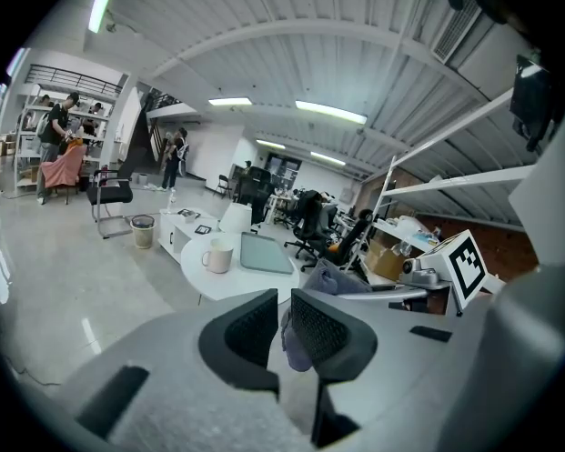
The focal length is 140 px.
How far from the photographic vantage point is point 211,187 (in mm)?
4644

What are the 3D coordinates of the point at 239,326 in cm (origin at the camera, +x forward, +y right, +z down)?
(6.6, -2.4, 5.7)

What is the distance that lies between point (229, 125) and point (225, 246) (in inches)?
211.58

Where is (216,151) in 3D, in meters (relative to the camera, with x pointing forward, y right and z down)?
(4.295, -2.393, -2.682)

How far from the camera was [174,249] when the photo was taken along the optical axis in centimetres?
109.8

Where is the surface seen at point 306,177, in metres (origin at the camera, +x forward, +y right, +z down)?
(4.758, 0.854, -1.743)

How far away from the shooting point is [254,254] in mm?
626

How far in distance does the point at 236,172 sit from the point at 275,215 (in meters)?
2.31

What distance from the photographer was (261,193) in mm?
1838

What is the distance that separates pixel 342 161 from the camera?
402.0 cm

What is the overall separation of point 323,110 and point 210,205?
10.447ft

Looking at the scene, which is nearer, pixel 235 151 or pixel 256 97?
pixel 256 97

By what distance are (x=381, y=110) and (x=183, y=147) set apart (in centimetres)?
427.4

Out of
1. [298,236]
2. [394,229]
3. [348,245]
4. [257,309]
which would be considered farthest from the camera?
[298,236]

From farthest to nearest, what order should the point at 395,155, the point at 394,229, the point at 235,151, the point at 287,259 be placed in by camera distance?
the point at 235,151 → the point at 395,155 → the point at 394,229 → the point at 287,259

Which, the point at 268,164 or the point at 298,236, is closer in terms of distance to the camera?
the point at 298,236

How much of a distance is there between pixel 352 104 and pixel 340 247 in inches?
96.48

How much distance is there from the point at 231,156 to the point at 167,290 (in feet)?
14.99

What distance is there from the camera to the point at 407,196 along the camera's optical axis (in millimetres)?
1109

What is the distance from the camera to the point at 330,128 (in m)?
2.86

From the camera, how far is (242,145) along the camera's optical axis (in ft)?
14.18

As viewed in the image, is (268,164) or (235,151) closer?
(235,151)

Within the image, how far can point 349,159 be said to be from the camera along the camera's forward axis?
4.06 metres
